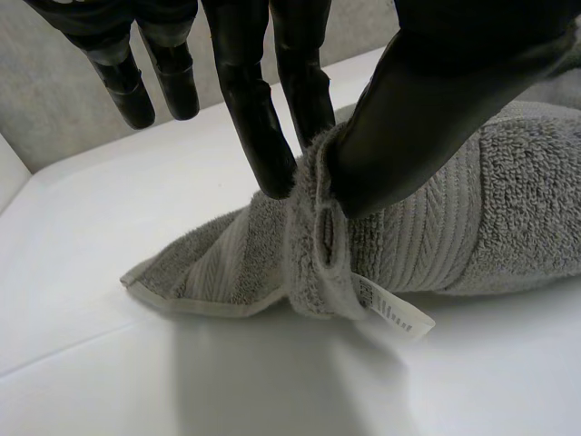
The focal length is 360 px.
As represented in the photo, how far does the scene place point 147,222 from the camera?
1.175ft

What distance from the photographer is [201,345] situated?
210 mm

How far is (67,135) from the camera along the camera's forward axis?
66.5 cm

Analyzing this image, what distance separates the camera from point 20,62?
59.3 cm

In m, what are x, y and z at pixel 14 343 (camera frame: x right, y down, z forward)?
(-0.201, 0.089, 0.256)

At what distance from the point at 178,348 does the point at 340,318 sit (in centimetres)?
9.9

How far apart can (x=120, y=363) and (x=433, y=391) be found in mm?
176

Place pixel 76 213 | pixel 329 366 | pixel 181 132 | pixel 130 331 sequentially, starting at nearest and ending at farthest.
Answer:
1. pixel 329 366
2. pixel 130 331
3. pixel 76 213
4. pixel 181 132

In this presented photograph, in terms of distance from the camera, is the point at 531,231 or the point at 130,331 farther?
the point at 130,331

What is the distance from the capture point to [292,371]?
18.1 cm

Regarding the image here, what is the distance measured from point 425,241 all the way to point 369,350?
0.234 feet

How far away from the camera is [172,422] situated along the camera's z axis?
174mm

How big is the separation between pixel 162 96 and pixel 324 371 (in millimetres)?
648

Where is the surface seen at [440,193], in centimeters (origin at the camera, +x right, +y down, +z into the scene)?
(5.7, -1.1, 13.5)

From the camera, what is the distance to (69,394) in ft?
0.671

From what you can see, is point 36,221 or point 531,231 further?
point 36,221

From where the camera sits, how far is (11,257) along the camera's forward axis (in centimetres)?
37.9

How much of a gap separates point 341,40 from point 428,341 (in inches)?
27.70

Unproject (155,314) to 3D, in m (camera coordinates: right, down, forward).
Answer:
(-0.093, 0.064, 0.243)

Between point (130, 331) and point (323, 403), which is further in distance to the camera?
point (130, 331)

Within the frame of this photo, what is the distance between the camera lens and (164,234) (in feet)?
1.076

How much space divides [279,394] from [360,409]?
0.131ft

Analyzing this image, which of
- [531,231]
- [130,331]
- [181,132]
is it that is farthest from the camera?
[181,132]
